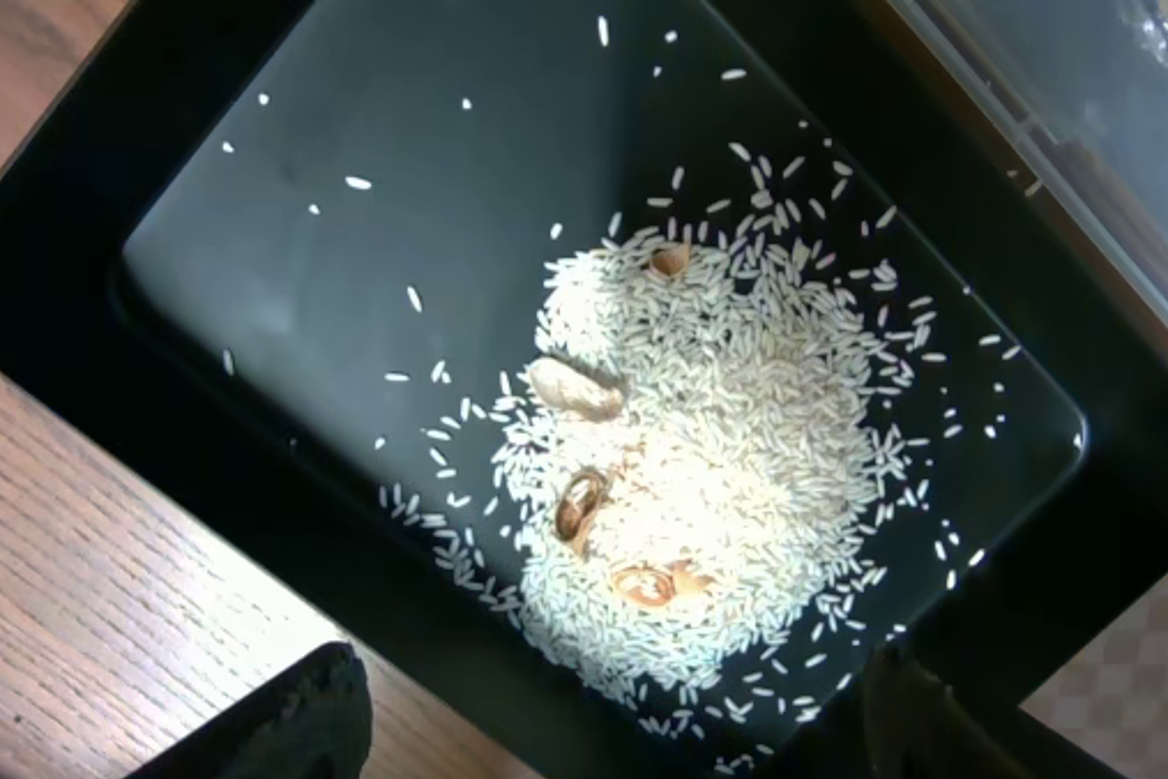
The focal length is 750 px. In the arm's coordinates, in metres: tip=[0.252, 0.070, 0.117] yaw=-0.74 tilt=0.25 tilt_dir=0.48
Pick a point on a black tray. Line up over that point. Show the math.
Black tray: at (116, 284)
Where the gripper would land: (571, 439)
Error right in the picture ≈ -0.123 m
Error up in the picture ≈ 0.042 m
Picture right, in the arm's axes = (cos(yaw), sin(yaw)) = (cos(-0.74), sin(-0.74)) = (0.738, -0.674)
Picture up, in the arm's axes = (-sin(yaw), cos(yaw)) = (0.674, 0.738)
Move = error right · picture right + error up · picture up = -0.123 · (0.738, -0.674) + 0.042 · (0.674, 0.738) = (-0.062, 0.114) m
Target = tip + move = (0.252, 0.070) + (-0.062, 0.114) = (0.190, 0.184) m
Length of the move = √((-0.062)² + 0.114²) = 0.130 m
Lined up to begin with (within 0.02 m)? 0.130 ≥ 0.02, so no
